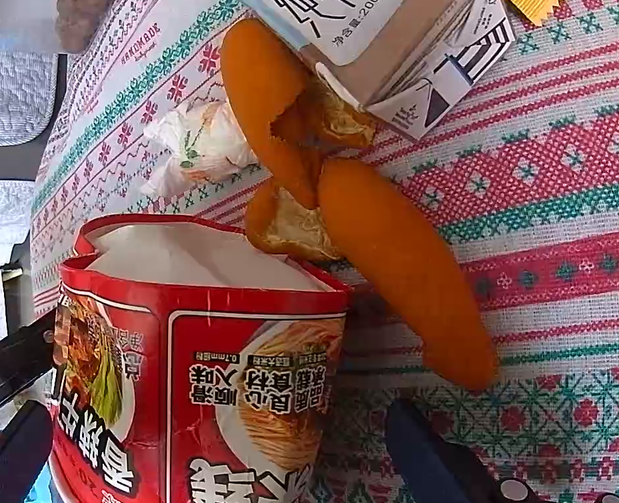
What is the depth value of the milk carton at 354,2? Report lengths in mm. That's 97 mm.
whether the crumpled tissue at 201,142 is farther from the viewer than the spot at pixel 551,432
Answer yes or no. yes
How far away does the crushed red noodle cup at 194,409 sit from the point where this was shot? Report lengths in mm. Roughly 82 mm from the viewpoint.
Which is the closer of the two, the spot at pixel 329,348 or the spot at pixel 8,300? The spot at pixel 329,348 is closest.
